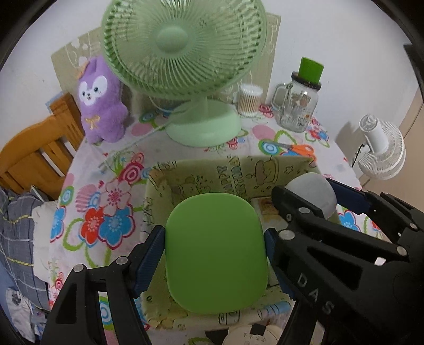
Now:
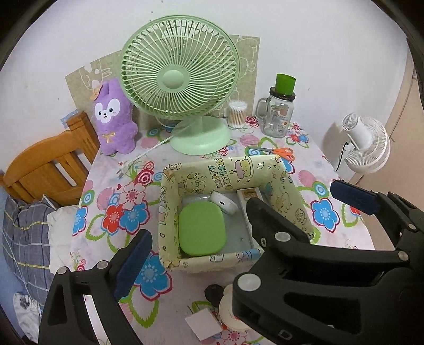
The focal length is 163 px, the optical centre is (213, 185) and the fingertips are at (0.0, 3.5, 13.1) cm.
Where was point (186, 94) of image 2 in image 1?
[189, 62]
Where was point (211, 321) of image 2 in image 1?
out of view
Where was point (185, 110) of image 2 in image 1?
[186, 86]
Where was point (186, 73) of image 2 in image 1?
[191, 32]
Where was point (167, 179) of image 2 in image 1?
[155, 185]
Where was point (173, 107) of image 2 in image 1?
[170, 81]
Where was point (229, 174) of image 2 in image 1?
[246, 179]
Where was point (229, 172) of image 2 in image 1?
[246, 176]
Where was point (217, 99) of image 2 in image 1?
[232, 73]
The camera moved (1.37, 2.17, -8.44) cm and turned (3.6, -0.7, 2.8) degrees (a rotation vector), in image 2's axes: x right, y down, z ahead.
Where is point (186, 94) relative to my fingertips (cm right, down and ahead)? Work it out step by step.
In image 1: (189, 62)
Lens distortion: too large to triangulate
Depth: about 24.2 cm
Right of the camera: about -4.7 cm
Down from the camera: about -15.4 cm
From the fingertips = (right, down, depth) - fingertips = (-4.7, -15.4, 24.2) - (0.0, 3.5, 13.1) = (-4.7, -18.9, 11.1) cm
Is that point where the fingertips would close? no
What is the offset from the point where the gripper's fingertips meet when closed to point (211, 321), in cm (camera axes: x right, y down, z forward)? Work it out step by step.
In image 1: out of view, so can't triangulate
Depth: about 17.4 cm
Right of the camera: about -0.3 cm
Down from the camera: about 19.6 cm
From the fingertips = (right, down, depth) - fingertips = (-0.3, 19.6, 17.4) - (0.0, 3.5, 13.1) = (-0.3, 16.1, 4.3) cm
Is that point where the fingertips would close? no
